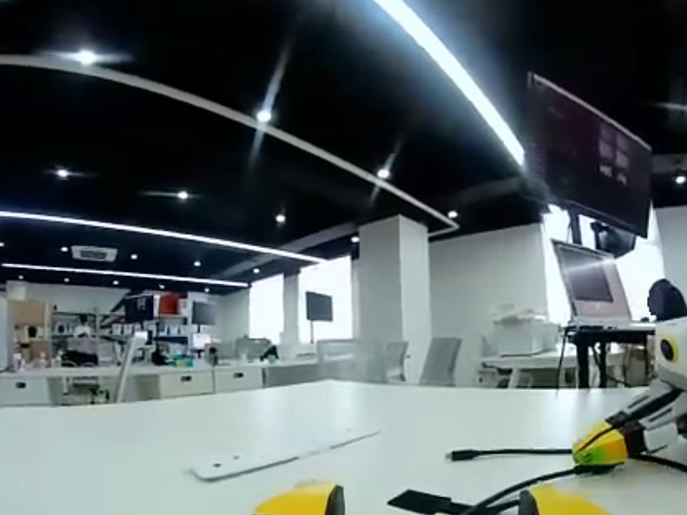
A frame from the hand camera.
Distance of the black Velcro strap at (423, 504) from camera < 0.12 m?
no
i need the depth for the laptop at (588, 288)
~0.77 m
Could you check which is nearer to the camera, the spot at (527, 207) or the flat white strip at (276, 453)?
the flat white strip at (276, 453)
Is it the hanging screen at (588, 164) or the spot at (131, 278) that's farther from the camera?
the spot at (131, 278)
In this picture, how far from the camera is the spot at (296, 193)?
~4.39 m
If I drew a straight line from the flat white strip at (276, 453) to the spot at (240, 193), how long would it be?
~4.30 m
